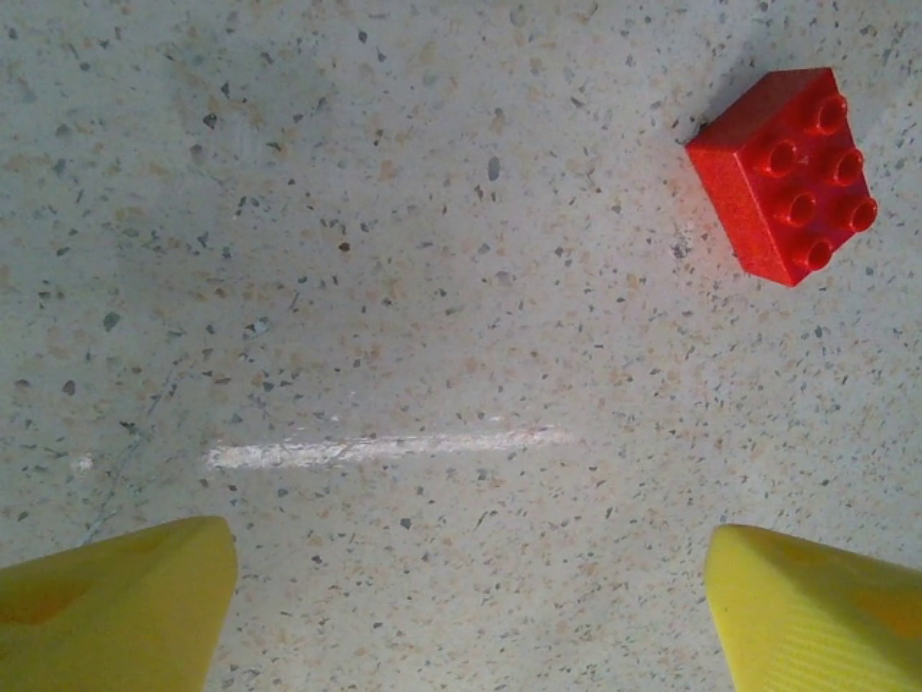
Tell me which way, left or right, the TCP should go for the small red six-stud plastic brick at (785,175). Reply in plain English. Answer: Relative to my fingers, the small red six-stud plastic brick at (785,175) is on my right.
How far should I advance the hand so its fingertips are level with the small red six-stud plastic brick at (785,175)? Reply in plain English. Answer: For the fingertips to be even with the small red six-stud plastic brick at (785,175), the arm must advance 76 mm.
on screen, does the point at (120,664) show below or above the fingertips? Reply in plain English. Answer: In the camera image, the point at (120,664) is below the fingertips.
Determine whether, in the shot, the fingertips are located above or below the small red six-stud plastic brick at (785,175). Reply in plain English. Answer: In the shot, the fingertips are below the small red six-stud plastic brick at (785,175).
